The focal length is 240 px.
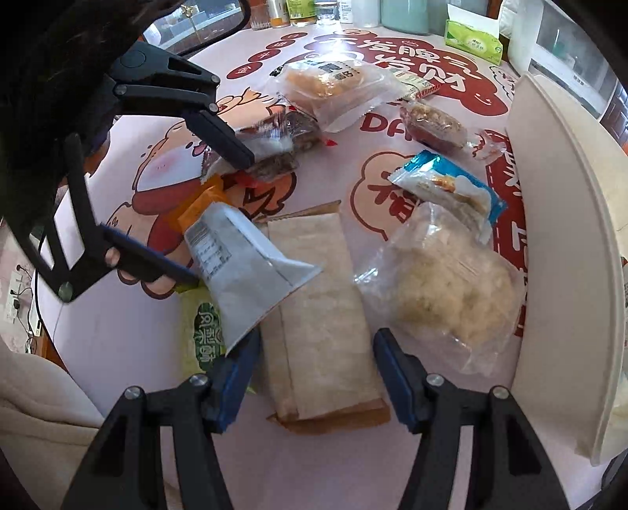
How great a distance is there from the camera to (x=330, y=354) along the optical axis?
0.109 meters

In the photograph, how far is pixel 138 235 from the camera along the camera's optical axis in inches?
6.69

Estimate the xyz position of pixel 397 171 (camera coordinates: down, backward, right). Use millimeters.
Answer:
(-67, -147, 56)

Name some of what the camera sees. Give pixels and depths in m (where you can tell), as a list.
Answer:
- green tissue box (475, 39)
- blue-and-white packet (448, 188): 0.122 m
- printed tablecloth (353, 471): 0.098 m
- flat tan cracker pack (318, 310): 0.117 m
- green packet (202, 334): 0.117 m
- dark red packet (267, 153): 0.152 m

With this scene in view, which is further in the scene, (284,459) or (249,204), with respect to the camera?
(249,204)

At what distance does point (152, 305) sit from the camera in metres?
0.146

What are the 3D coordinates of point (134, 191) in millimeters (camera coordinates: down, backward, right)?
(-84, -193, -192)

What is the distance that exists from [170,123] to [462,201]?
1.108 ft

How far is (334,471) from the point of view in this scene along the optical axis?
0.325 feet

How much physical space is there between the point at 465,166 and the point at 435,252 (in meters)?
0.115

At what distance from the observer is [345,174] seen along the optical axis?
0.162 meters

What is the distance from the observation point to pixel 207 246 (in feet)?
0.389

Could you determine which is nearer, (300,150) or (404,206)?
(404,206)

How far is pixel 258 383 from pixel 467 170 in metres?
0.215

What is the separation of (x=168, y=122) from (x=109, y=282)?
0.738 feet

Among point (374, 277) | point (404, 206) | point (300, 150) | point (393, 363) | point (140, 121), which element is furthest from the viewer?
point (140, 121)

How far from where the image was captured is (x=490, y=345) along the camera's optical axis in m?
0.092

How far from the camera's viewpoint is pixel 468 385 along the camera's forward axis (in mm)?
106
